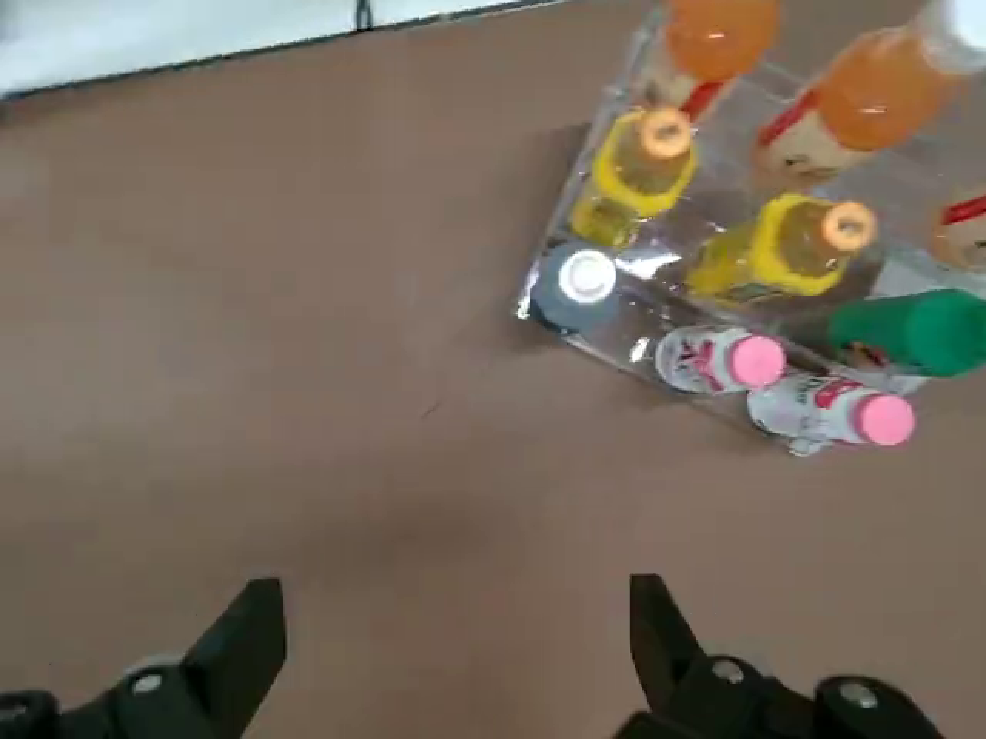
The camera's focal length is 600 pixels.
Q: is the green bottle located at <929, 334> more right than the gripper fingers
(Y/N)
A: Y.
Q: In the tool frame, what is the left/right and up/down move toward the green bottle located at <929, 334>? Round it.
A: Right 32 centimeters, up 5 centimeters.
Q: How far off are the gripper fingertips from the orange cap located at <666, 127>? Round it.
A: 29 centimeters.
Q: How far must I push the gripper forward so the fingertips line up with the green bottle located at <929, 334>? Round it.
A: 28 centimeters.
